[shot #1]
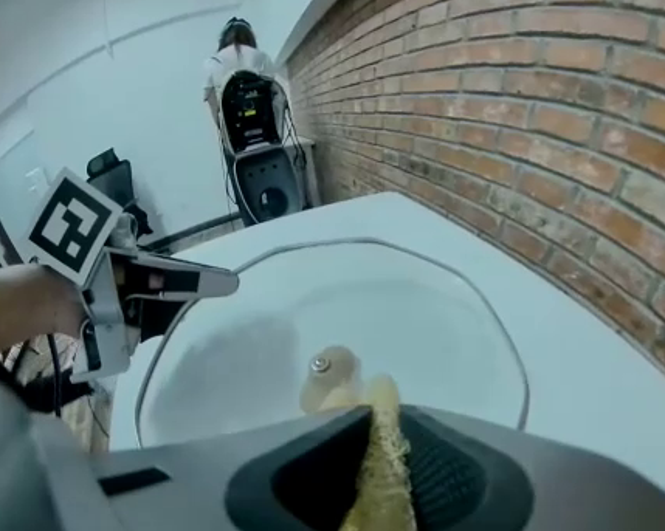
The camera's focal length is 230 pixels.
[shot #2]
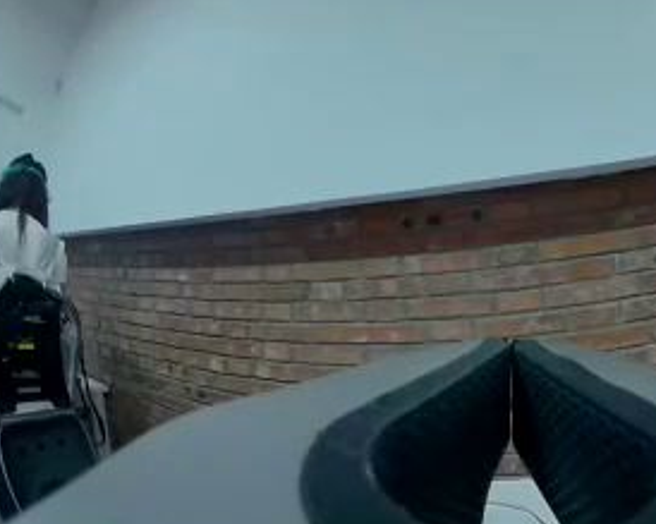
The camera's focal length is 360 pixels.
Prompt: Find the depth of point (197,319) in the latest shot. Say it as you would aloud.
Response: Fifty-five inches.

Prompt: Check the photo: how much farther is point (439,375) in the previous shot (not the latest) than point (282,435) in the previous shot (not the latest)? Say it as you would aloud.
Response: Four inches.

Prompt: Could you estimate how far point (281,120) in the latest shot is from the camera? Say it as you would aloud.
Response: Forty-two inches.

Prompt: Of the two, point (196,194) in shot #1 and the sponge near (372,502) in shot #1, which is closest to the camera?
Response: The sponge near (372,502) in shot #1.

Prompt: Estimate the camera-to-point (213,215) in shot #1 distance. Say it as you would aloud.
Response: Ninety-five inches.

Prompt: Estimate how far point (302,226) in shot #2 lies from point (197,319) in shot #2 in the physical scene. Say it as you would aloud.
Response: Twenty-one inches.

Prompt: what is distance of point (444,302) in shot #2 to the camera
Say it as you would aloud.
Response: Thirty-six inches.

